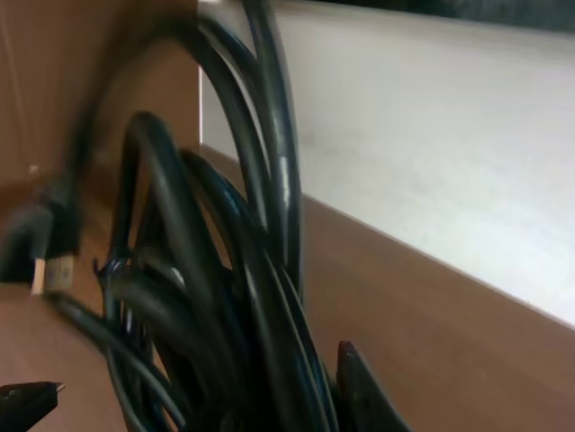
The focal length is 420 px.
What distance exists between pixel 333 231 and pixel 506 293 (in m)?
0.32

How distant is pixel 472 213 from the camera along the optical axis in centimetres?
67.4

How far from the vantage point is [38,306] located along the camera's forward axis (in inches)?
23.15

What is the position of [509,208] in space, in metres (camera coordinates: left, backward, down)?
(-0.341, -0.629, -0.012)

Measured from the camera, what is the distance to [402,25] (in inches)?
26.52

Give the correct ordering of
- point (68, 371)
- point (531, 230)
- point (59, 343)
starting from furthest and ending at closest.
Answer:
1. point (531, 230)
2. point (59, 343)
3. point (68, 371)

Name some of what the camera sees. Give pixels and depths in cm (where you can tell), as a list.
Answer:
- cables (226, 303)
- white wall (524, 171): 59.5 cm

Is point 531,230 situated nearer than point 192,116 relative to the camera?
Yes

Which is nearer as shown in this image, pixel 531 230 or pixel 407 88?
pixel 531 230

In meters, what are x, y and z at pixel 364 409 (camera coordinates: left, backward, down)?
(-0.012, -0.063, 0.029)

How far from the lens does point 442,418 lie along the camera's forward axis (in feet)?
1.53

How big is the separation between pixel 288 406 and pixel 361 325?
1.796ft

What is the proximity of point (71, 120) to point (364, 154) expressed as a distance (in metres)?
0.63

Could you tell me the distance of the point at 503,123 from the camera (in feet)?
1.96

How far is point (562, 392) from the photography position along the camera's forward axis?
1.659 feet

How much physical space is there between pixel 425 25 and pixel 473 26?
0.243 ft

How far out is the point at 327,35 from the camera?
0.78m

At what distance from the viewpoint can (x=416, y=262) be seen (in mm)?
737
